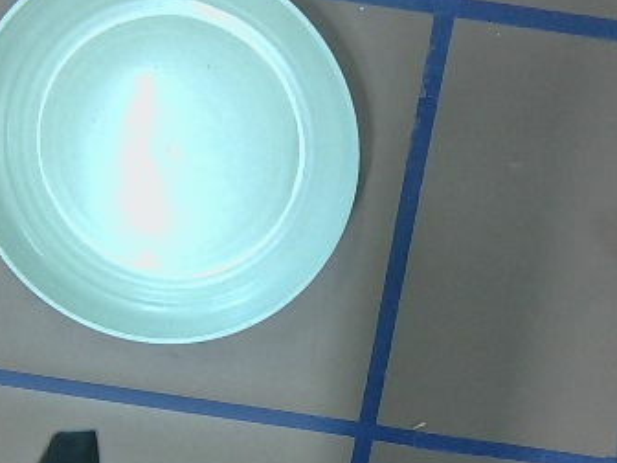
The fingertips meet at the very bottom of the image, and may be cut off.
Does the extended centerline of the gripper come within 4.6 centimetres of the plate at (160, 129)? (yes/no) no
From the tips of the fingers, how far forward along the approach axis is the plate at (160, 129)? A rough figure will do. around 29 centimetres
